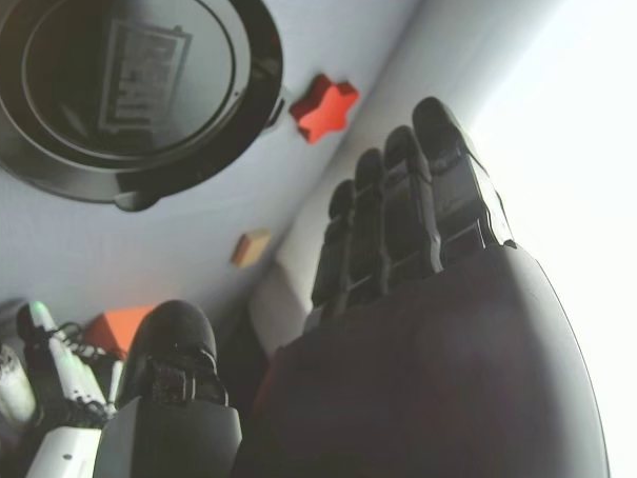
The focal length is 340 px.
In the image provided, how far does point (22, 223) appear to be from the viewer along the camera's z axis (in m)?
0.213

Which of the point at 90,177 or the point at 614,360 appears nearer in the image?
the point at 90,177

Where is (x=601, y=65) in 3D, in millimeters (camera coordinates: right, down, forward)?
(187, -115, 212)

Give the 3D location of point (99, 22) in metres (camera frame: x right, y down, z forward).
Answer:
(-0.095, -0.094, 0.153)

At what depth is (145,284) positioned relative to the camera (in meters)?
0.349

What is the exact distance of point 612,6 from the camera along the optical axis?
196mm

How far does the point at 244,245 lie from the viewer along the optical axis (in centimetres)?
38.9

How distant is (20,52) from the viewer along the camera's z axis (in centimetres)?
14.4

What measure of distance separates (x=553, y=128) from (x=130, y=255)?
1.148ft

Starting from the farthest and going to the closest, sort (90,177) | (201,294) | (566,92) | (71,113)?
(201,294) > (566,92) > (90,177) > (71,113)

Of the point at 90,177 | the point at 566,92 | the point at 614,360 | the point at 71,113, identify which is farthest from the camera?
the point at 614,360

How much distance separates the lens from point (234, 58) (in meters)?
0.201

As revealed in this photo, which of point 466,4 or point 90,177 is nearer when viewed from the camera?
point 90,177

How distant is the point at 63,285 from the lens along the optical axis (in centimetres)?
28.0

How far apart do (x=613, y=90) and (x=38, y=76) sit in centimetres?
32.6

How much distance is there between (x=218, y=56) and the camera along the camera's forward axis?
0.195 metres

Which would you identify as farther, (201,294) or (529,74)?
(201,294)

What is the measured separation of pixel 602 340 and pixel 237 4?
1.234 ft

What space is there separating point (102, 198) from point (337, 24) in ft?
0.595

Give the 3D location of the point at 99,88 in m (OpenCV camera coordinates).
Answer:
(-0.107, -0.074, 0.174)

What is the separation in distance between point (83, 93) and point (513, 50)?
0.867 feet

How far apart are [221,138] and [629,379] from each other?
39.9cm

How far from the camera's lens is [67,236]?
0.242 m
